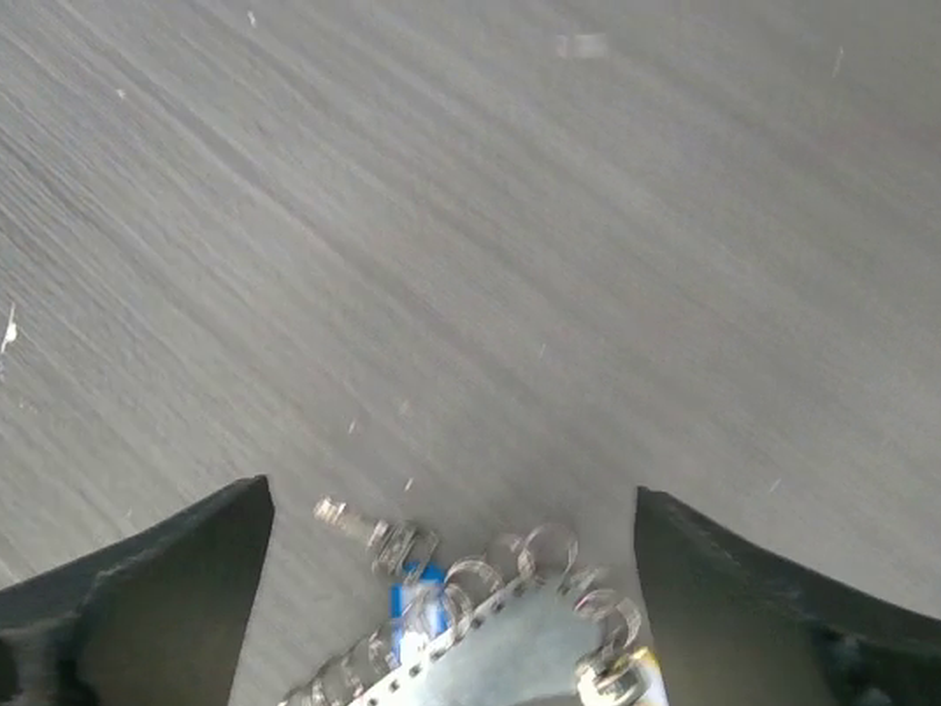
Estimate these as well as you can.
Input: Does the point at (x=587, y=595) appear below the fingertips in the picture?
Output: yes
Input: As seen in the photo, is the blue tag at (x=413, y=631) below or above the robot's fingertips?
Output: below
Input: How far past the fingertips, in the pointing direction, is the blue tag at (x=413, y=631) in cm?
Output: about 2.6 cm
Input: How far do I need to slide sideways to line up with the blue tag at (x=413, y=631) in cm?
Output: 1.6 cm left
